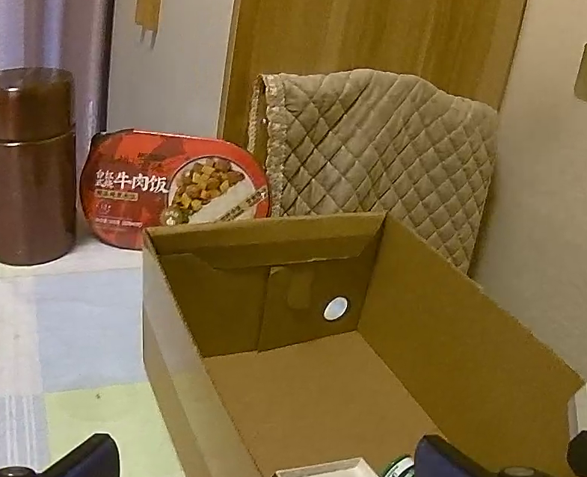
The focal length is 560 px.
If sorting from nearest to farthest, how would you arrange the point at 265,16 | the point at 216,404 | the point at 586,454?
the point at 586,454
the point at 216,404
the point at 265,16

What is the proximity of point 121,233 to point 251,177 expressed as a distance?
157mm

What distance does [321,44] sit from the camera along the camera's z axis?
0.71 m

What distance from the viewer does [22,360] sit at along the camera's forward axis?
1.391 feet

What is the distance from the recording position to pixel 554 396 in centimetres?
32.5

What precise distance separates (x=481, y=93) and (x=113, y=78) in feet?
2.87

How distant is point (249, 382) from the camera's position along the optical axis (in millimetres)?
450

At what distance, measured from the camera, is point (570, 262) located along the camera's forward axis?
0.83m

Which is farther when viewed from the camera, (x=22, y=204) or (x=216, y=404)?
(x=22, y=204)

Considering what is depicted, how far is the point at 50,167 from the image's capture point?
0.53m

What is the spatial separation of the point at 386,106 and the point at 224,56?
227 millimetres

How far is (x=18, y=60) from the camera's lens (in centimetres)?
122.8

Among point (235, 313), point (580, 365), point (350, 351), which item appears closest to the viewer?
point (235, 313)

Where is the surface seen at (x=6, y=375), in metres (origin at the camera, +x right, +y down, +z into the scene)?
(-0.235, 0.107, 0.405)

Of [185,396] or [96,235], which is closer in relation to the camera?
[185,396]

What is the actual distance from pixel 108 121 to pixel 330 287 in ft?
3.61

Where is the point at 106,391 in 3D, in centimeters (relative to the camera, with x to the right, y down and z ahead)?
(-14.8, 11.9, 41.4)

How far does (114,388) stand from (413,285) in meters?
0.26

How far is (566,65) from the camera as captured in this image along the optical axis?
2.615 ft

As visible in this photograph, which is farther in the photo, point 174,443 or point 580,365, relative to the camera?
point 580,365

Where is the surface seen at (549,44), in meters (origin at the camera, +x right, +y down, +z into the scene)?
(0.419, -0.330, 0.818)

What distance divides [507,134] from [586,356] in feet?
1.31

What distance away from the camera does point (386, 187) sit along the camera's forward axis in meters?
0.80
